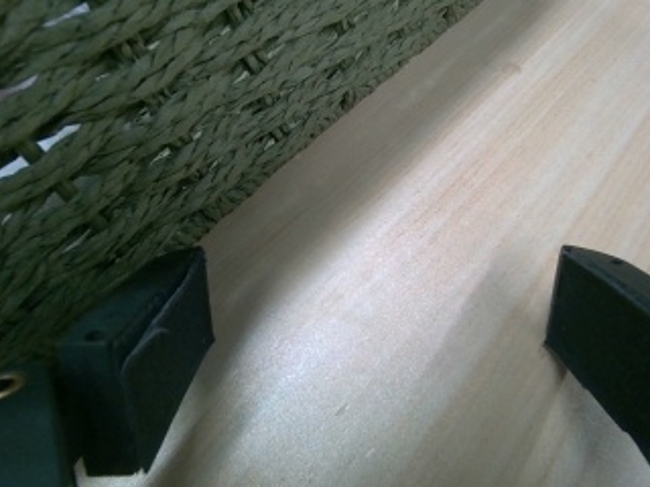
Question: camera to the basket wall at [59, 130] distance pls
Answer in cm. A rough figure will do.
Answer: 6 cm

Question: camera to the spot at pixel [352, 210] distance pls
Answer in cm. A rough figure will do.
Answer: 12 cm

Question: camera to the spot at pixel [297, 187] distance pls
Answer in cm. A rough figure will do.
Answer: 12 cm

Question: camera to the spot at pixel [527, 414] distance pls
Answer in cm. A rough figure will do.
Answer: 9 cm

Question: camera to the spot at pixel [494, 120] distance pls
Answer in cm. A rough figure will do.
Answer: 14 cm

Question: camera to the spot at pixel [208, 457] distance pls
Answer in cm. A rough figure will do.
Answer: 9 cm

